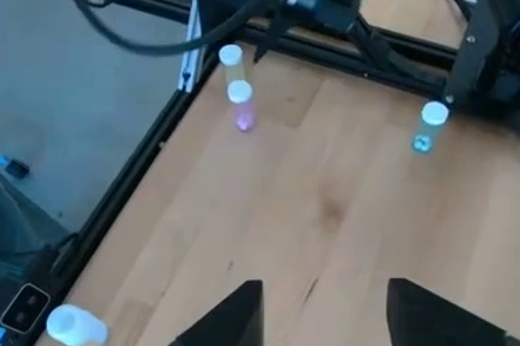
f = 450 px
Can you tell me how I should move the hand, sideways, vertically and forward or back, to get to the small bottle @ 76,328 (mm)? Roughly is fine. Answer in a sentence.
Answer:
To bring the fingertips to the small bottle @ 76,328, the gripper must move 203 millimetres left, 175 millimetres down and 245 millimetres forward.
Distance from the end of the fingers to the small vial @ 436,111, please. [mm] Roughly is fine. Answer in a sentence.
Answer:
The gap between the jaw tips and the small vial @ 436,111 is about 421 millimetres.
